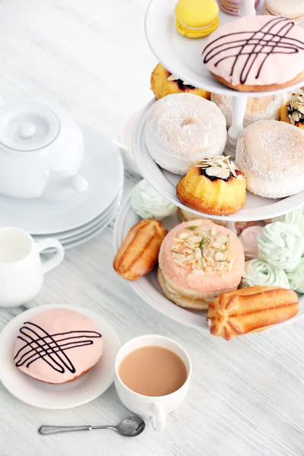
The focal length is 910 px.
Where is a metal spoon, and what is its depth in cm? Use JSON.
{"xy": [121, 428], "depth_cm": 108.5}
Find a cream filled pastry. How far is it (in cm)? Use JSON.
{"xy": [58, 346], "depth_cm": 108.3}
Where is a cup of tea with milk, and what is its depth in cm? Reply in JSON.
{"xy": [152, 377], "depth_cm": 107.1}
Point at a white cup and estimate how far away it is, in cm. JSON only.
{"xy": [152, 402], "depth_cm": 102.5}
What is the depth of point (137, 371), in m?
1.075
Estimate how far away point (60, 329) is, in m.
1.097
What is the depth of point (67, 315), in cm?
111.7
